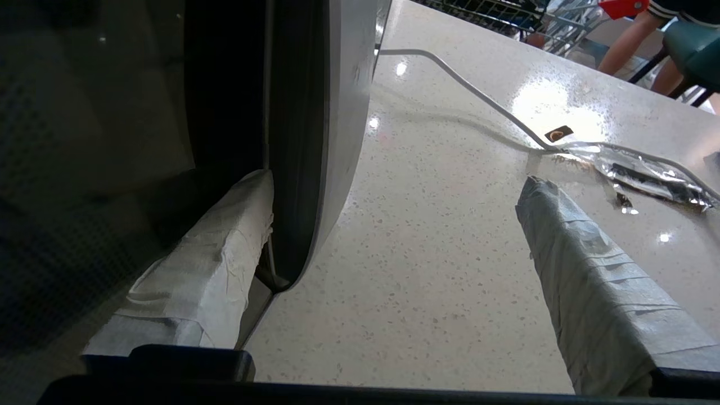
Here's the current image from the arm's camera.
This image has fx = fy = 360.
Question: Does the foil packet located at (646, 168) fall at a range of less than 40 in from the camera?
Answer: Yes

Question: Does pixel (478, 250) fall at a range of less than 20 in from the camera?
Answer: Yes

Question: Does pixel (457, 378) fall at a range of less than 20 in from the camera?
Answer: Yes

